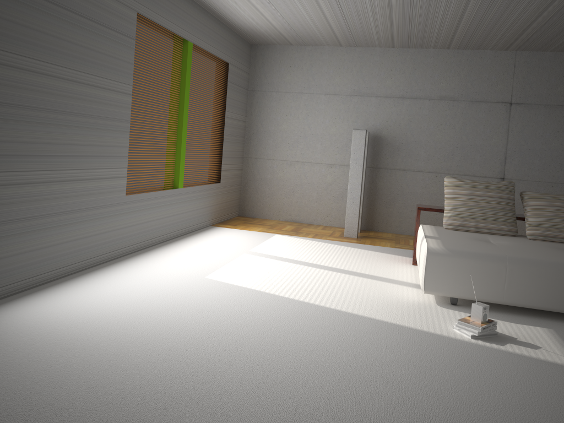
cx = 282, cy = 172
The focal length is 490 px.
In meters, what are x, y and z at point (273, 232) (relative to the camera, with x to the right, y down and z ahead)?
(-0.13, 0.92, 7.48)

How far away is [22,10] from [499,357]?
4.20 metres

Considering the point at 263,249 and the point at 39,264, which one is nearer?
the point at 39,264

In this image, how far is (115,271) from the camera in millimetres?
4641

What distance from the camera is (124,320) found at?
342cm

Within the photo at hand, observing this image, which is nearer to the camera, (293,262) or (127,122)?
(127,122)

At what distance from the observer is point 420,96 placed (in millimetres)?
8166

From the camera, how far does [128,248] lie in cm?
534

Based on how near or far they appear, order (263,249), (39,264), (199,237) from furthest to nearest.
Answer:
1. (199,237)
2. (263,249)
3. (39,264)

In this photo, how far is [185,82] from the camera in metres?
6.36

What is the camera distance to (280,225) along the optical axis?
27.0ft

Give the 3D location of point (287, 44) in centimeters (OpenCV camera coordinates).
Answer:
(10, -227, 860)

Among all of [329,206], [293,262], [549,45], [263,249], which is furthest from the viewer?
[329,206]

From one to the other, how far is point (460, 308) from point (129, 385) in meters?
2.98

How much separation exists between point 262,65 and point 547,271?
603cm

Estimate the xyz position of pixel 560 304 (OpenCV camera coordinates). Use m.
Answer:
(2.35, 1.12, 4.11)

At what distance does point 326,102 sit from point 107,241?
15.8 ft

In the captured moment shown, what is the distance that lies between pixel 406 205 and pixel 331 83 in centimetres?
246

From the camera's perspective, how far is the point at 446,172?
8098mm

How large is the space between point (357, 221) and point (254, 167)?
2311mm

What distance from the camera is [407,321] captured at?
152 inches

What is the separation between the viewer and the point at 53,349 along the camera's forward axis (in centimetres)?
288

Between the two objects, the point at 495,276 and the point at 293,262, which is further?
the point at 293,262
